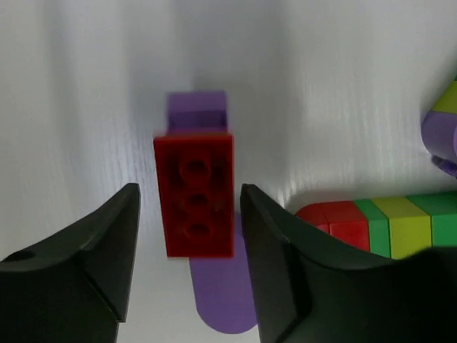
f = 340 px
Hit the small purple plastic brick located at x=443, y=130 from its left side, as seen in the image: would it move toward the picture's middle?
No.
To set a sponge in the same half of the image as the small purple plastic brick located at x=443, y=130, should the robot put it in the right or left half?
Right.
